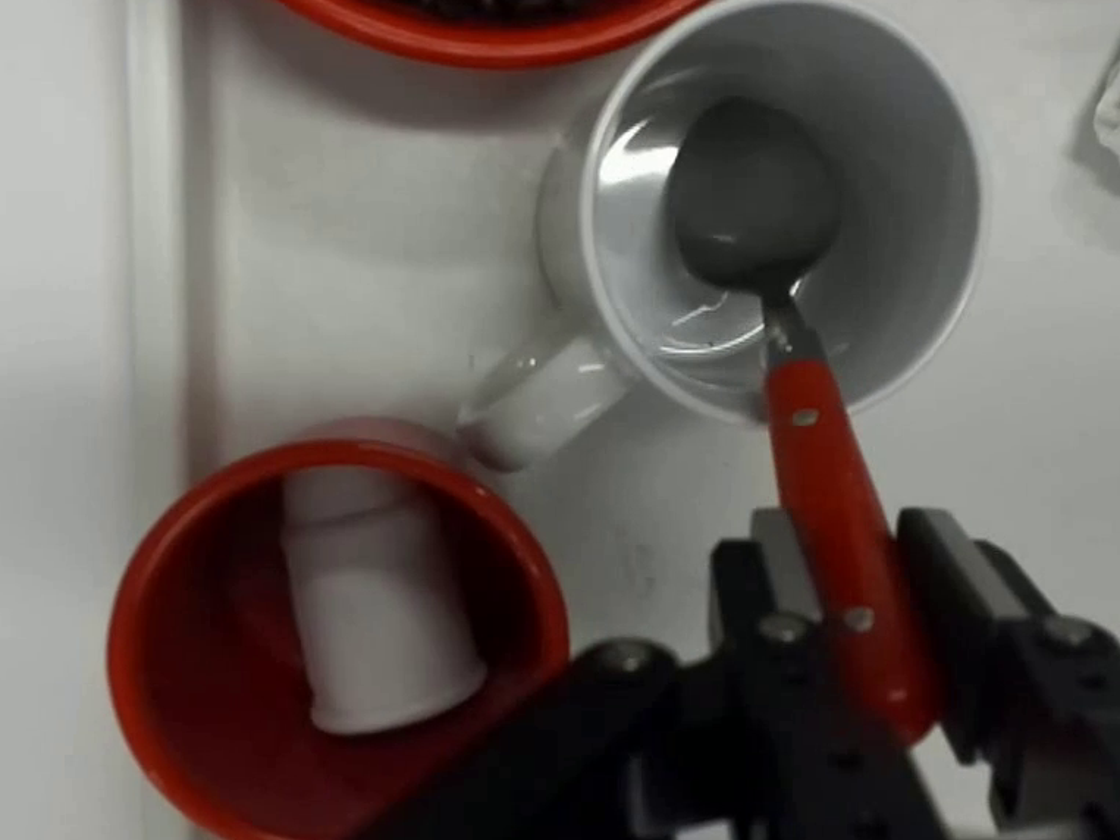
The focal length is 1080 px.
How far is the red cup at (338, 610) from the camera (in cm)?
22.4
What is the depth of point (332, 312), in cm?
29.0
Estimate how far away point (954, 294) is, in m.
0.218
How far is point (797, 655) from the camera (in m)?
0.124
